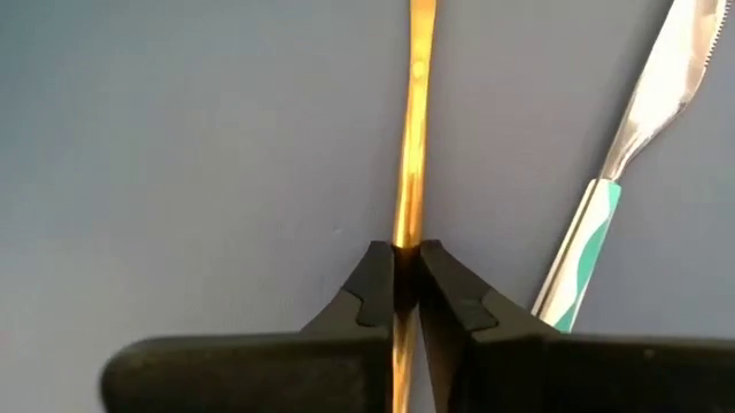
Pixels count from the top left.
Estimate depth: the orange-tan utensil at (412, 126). 9.4 cm
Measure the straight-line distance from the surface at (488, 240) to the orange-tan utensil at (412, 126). 3.5 cm
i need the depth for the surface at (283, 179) 9.6 cm
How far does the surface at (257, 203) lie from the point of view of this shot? 9.7 cm
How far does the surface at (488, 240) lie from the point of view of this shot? 9.6 cm
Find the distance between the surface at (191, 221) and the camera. 9.7 cm
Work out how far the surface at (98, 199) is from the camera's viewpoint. 9.7 cm
